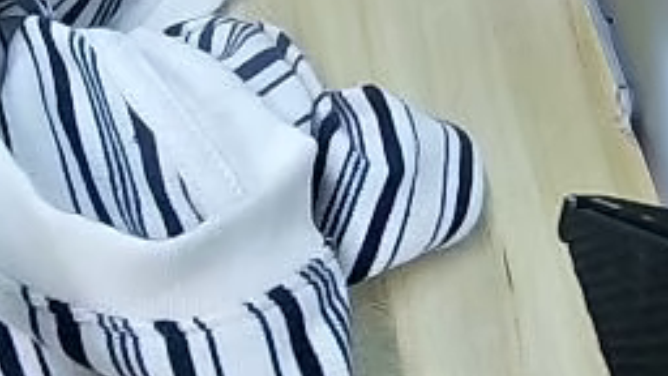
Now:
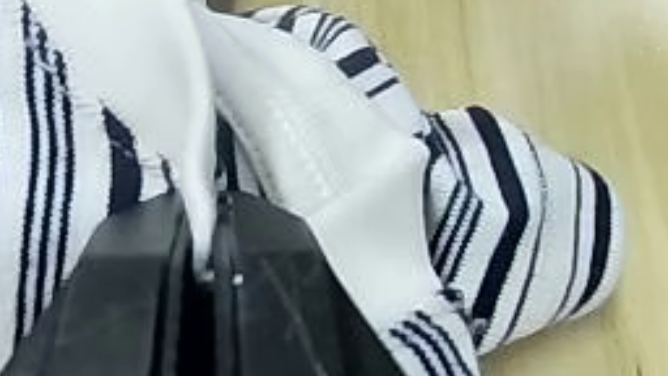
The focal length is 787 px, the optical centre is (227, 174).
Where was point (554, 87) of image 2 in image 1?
[436, 42]
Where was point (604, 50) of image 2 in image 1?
[475, 7]
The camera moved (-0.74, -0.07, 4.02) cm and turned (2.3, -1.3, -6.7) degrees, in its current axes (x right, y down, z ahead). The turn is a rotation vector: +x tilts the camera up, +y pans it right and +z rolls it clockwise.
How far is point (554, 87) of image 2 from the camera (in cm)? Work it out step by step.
Same point in image 1: (436, 42)
Lens distortion: small
With the camera's turn undone = (436, 42) rotated by (-2.3, 1.3, 6.7) degrees = (466, 100)
Shift in x = 466 − 554 = -88 px
Pixels from centre = 466 − 227 = 239 px
Depth = (focal length × move right − pixels from centre × move ahead) ÷ shift = (787 × (-0.74) − 239 × 4.02) ÷ (-88) = (-582.38 − 960.78) ÷ (-88) = -1543.16 ÷ (-88) = 17.5 cm
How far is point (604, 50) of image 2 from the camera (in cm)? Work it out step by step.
Same point in image 1: (475, 7)
Lens distortion: small
With the camera's turn undone = (475, 7) rotated by (-2.3, 1.3, 6.7) degrees = (509, 70)
Shift in x = 509 − 604 = -95 px
Pixels from centre = 509 − 227 = 282 px
Depth = (focal length × move right − pixels from centre × move ahead) ÷ shift = (787 × (-0.74) − 282 × 4.02) ÷ (-95) = (-582.38 − 1133.64) ÷ (-95) = -1716.02 ÷ (-95) = 18.1 cm
